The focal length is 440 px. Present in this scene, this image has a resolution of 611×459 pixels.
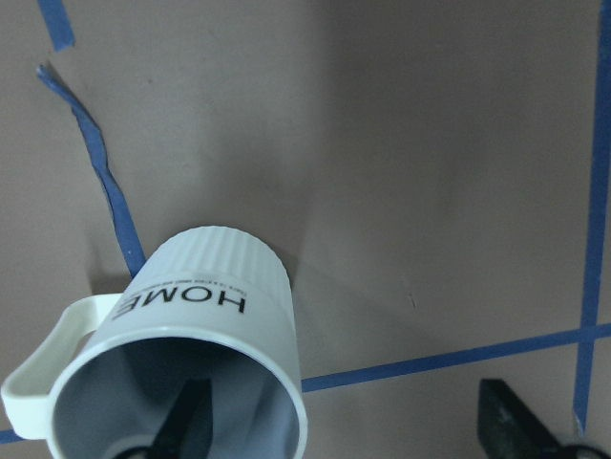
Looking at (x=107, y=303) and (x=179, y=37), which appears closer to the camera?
(x=179, y=37)

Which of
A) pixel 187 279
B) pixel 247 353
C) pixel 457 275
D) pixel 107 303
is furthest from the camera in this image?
pixel 457 275

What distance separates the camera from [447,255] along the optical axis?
23.7cm

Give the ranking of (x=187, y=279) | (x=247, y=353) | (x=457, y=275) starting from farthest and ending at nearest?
(x=457, y=275)
(x=187, y=279)
(x=247, y=353)

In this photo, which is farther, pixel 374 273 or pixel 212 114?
pixel 374 273

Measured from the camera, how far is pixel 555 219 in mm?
233

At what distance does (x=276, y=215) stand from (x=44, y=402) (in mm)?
123

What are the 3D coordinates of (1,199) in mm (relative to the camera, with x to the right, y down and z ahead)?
(-146, -15, 210)

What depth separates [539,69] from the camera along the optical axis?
0.672 feet

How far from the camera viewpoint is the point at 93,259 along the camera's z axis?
0.225 meters

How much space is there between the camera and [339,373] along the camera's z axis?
0.261 metres

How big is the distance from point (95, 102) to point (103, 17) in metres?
0.036

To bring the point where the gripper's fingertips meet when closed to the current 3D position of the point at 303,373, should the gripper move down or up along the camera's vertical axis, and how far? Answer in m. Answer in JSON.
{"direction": "down", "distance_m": 0.026}

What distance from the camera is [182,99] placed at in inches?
7.85

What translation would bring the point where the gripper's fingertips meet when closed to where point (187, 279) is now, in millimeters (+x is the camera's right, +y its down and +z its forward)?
(-57, -40, 4)

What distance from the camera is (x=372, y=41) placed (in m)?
0.196

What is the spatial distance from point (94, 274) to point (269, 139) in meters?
0.115

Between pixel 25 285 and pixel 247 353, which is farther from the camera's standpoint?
pixel 25 285

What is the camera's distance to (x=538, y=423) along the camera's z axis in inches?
4.59

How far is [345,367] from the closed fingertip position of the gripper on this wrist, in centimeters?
10.2

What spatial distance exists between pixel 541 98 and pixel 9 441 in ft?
1.149

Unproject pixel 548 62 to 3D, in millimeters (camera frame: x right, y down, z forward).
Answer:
(111, -78, 204)

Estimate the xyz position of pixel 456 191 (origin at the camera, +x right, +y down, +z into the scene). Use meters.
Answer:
(0.075, -0.020, 0.224)

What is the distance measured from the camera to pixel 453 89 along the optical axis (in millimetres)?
206

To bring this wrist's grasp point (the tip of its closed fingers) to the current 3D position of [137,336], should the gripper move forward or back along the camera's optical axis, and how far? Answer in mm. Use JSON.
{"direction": "back", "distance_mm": 28}

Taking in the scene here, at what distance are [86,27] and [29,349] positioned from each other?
0.561 feet
